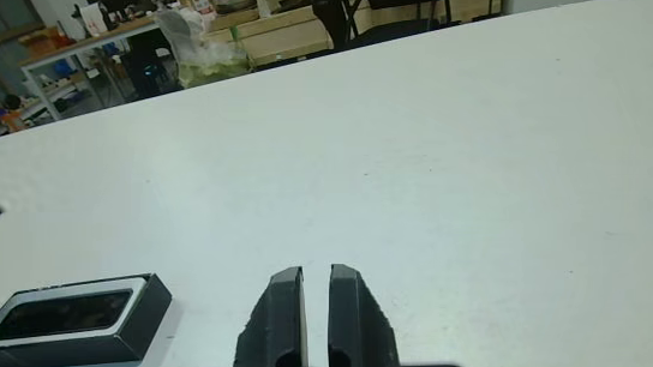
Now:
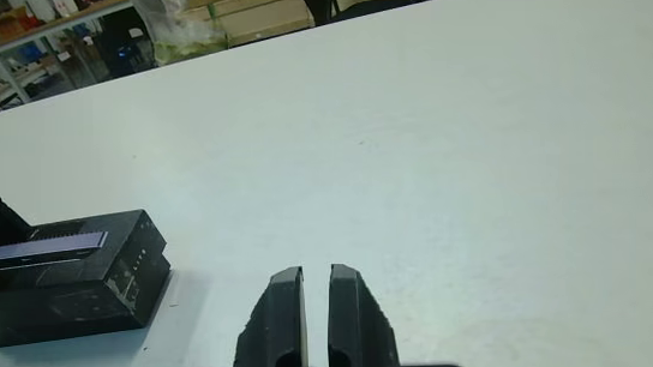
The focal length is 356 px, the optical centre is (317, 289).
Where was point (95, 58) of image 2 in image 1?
[122, 76]
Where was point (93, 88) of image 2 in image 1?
[114, 109]
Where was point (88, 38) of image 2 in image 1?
[116, 57]
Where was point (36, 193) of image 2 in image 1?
[52, 214]
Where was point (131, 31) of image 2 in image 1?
[157, 51]
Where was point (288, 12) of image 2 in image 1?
[307, 35]
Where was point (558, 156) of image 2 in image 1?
[563, 194]
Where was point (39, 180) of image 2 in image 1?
[55, 201]
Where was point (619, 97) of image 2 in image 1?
[630, 133]
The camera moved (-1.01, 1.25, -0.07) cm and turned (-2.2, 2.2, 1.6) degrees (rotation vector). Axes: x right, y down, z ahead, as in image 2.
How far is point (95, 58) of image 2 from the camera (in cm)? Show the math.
Match in image 1: (122, 76)
Lens distortion: small
With the camera's turn undone = (122, 76) rotated by (2.2, -2.2, -1.6) degrees = (92, 58)
Disparity in x = 92 - 95 = -3 px, too small to triangulate
Depth by eye ≈ 354.7 cm
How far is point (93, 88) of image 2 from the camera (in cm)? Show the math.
Match in image 1: (114, 109)
Lens distortion: small
With the camera's turn undone = (114, 109) rotated by (2.2, -2.2, -1.6) degrees = (86, 93)
Disparity in x = 86 - 93 = -7 px, too small to triangulate
Depth by eye ≈ 61.8 cm
